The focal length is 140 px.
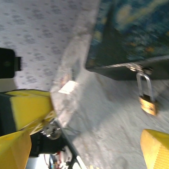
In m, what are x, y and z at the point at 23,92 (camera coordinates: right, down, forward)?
(-0.074, 0.009, 0.166)

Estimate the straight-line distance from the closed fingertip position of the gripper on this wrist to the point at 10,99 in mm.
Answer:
88

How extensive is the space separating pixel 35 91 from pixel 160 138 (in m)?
0.145

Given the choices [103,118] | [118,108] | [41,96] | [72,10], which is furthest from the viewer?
[72,10]

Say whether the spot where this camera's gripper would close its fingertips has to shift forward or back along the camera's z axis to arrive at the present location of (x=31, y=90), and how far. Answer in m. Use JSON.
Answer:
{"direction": "forward", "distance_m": 0.084}

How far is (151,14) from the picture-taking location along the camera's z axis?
6.76 inches

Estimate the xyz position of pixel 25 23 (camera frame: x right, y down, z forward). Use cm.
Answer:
(-25.5, -26.6, 59.4)

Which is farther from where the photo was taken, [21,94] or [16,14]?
[16,14]

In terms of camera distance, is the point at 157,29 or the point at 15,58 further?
the point at 15,58

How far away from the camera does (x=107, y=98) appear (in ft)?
1.067

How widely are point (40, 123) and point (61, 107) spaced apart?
0.378m

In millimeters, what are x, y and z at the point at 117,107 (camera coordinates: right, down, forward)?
(69, 50, 293)

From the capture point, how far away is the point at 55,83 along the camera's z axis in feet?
2.145

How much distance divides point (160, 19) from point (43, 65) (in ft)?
1.930

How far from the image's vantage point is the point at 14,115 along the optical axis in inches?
5.27

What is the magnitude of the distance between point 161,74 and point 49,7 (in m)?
0.603

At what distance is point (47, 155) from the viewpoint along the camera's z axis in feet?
1.617

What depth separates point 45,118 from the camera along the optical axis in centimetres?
14.5

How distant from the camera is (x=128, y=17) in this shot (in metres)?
0.208

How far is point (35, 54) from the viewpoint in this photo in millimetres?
641

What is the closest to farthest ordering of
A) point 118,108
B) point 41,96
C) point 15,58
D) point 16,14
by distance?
1. point 41,96
2. point 15,58
3. point 118,108
4. point 16,14

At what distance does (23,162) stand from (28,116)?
5.6cm

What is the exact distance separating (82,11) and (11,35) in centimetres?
32.3

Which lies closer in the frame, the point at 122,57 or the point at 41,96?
the point at 41,96

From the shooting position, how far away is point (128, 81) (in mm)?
287

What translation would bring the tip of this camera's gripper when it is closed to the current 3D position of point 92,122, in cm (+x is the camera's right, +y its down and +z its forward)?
(1.8, 6.1, 25.5)

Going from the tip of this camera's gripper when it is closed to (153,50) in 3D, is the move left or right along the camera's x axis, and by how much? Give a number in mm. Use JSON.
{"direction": "right", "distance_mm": 78}
